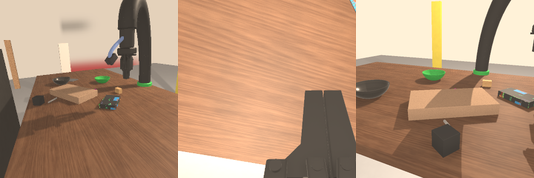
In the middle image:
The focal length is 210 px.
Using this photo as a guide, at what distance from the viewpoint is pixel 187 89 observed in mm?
300

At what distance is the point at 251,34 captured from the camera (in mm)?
231

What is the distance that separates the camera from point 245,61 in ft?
0.842

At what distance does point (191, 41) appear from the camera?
24.8 cm

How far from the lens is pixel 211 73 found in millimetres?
277

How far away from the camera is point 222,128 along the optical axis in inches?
13.83

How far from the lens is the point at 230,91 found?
0.962 feet

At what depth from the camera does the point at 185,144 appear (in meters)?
0.393
